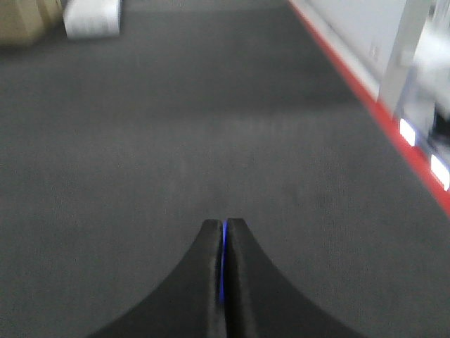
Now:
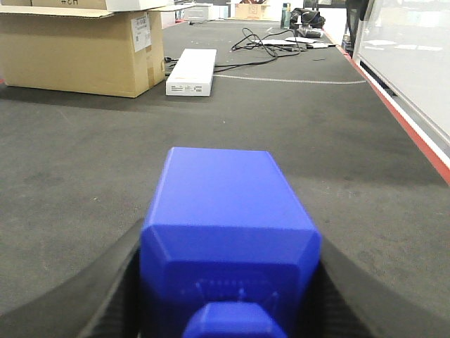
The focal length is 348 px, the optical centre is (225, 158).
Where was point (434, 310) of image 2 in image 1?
[352, 238]
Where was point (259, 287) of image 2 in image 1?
moved
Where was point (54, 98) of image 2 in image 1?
out of view
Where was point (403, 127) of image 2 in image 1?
[323, 48]
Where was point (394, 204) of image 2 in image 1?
[314, 135]
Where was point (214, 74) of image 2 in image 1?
[122, 7]
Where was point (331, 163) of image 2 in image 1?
[254, 99]
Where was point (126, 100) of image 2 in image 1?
[19, 51]
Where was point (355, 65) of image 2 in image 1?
out of view
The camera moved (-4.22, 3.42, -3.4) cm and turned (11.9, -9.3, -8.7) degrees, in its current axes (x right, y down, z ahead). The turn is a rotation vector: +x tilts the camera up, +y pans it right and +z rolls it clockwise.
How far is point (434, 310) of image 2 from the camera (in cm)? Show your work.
Same point in image 1: (352, 238)
Lens distortion: small
Without the rotation = (352, 238) rotated by (-11.9, 9.3, 8.7) degrees = (413, 356)
Shift in y = 356 - 310 = 46 px
Pixels from centre = 356 - 158 = 198 px
Depth = (focal length * move down - pixels from centre * move ahead) / shift = (348 * 3.42 - 198 * (-3.4)) / 46 = (1190.16 - (-673.2)) / 46 = 1863.36 / 46 = 40.5 cm
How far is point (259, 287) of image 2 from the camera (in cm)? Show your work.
Same point in image 1: it moved, so can't triangulate
Estimated depth ~ 8.7 cm
